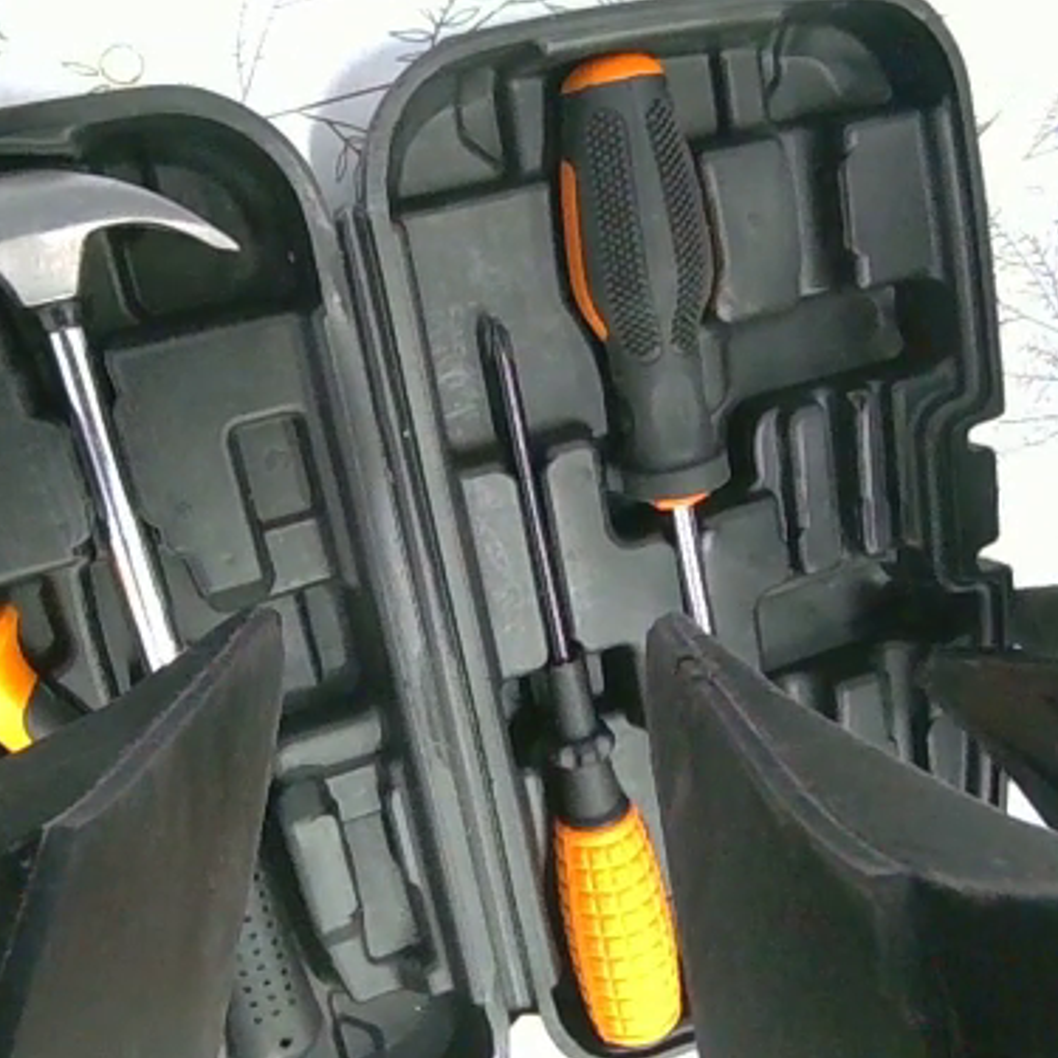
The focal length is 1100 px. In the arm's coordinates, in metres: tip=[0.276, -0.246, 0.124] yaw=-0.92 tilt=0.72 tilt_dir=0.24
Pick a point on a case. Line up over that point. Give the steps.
Case: at (320, 481)
Going straight down, the gripper lands at: (325, 497)
Offset right in the image ~ -0.001 m
Offset up in the image ~ 0.004 m
Image right, in the arm's axes = (cos(yaw), sin(yaw)) = (cos(-0.92), sin(-0.92)) = (0.606, -0.796)
Image up, in the arm's axes = (-sin(yaw), cos(yaw)) = (0.796, 0.606)
Move = offset right * image right + offset up * image up = -0.001 * (0.606, -0.796) + 0.004 * (0.796, 0.606) = (0.003, 0.003) m
Target = tip + move = (0.276, -0.246) + (0.003, 0.003) = (0.279, -0.243) m
Distance to move = sqrt(0.003**2 + 0.003**2) = 0.004 m
Lined up already (within 0.02 m)? 0.004 < 0.02, so yes
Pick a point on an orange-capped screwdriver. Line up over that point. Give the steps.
Orange-capped screwdriver: at (607, 876)
Going straight down, the gripper lands at: (325, 497)
Offset right in the image ~ 0.066 m
Offset up in the image ~ -0.098 m
Image right, in the arm's axes = (cos(yaw), sin(yaw)) = (cos(-0.92), sin(-0.92)) = (0.606, -0.796)
Image up, in the arm's axes = (-sin(yaw), cos(yaw)) = (0.796, 0.606)
Move = offset right * image right + offset up * image up = 0.066 * (0.606, -0.796) + (-0.098) * (0.796, 0.606) = (-0.038, -0.112) m
Target = tip + move = (0.276, -0.246) + (-0.038, -0.112) = (0.238, -0.358) m
Distance to move = sqrt((-0.038)**2 + (-0.112)**2) = 0.118 m
Lined up already (within 0.02 m)? 0.118 >= 0.02, so no
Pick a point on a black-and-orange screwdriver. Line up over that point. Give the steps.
Black-and-orange screwdriver: at (633, 201)
Going straight down, the gripper lands at: (325, 497)
Offset right in the image ~ 0.065 m
Offset up in the image ~ 0.061 m
Image right, in the arm's axes = (cos(yaw), sin(yaw)) = (cos(-0.92), sin(-0.92)) = (0.606, -0.796)
Image up, in the arm's axes = (-sin(yaw), cos(yaw)) = (0.796, 0.606)
Move = offset right * image right + offset up * image up = 0.065 * (0.606, -0.796) + 0.061 * (0.796, 0.606) = (0.088, -0.015) m
Target = tip + move = (0.276, -0.246) + (0.088, -0.015) = (0.364, -0.261) m
Distance to move = sqrt(0.088**2 + (-0.015)**2) = 0.089 m
Lined up already (within 0.02 m)? 0.089 >= 0.02, so no
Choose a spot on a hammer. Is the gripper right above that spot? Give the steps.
Hammer: at (12, 229)
Going straight down, the gripper lands at: (325, 497)
Offset right in the image ~ -0.057 m
Offset up in the image ~ 0.054 m
Image right, in the arm's axes = (cos(yaw), sin(yaw)) = (cos(-0.92), sin(-0.92)) = (0.606, -0.796)
Image up, in the arm's axes = (-sin(yaw), cos(yaw)) = (0.796, 0.606)
Move = offset right * image right + offset up * image up = -0.057 * (0.606, -0.796) + 0.054 * (0.796, 0.606) = (0.008, 0.078) m
Target = tip + move = (0.276, -0.246) + (0.008, 0.078) = (0.284, -0.168) m
Distance to move = sqrt(0.008**2 + 0.078**2) = 0.078 m
Lined up (within 0.02 m)? 0.078 >= 0.02, so no
